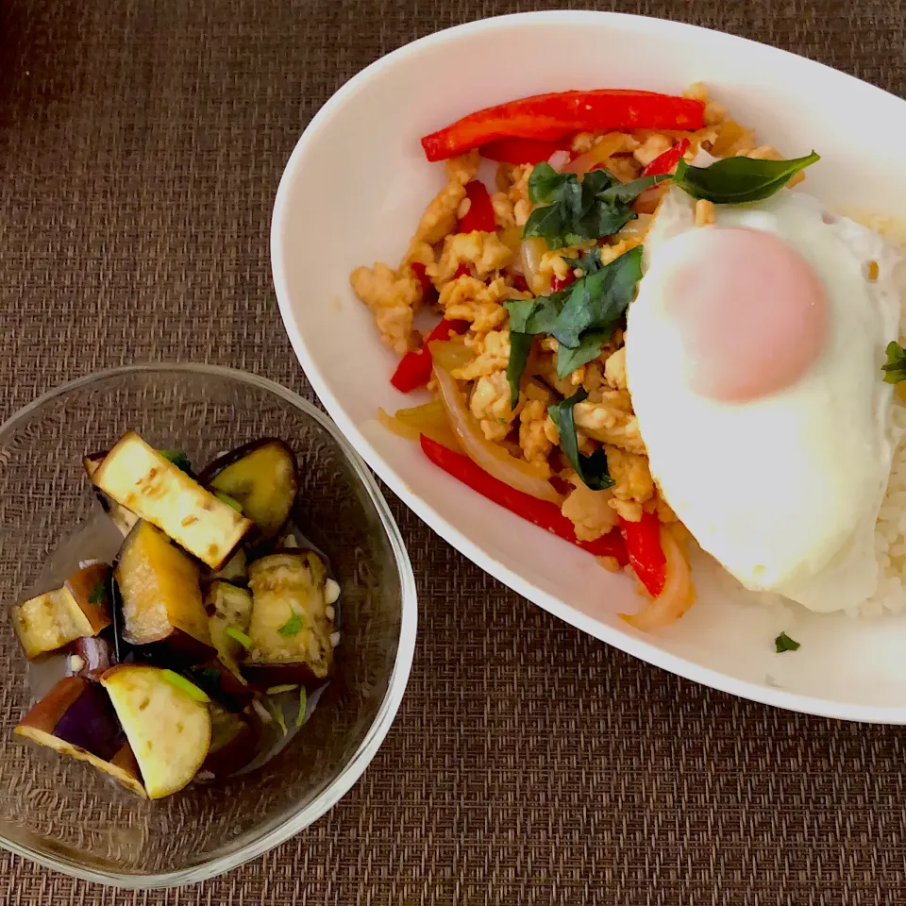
- distance camera to the sliced onion located at (488, 449): 33.1 centimeters
- the chopped herb garnish located at (739, 177) z-depth: 32.5 centimeters
- depth reading for the red bell pepper strip located at (566, 117): 34.6 centimeters
- the egg yolk located at (746, 312) depth (from camera): 31.4 centimeters
- measured distance the sliced onion located at (488, 449) to the chopped herb garnish located at (739, 177): 9.0 centimeters
- camera range to the grilled eggplant piece located at (171, 501): 30.2 centimeters
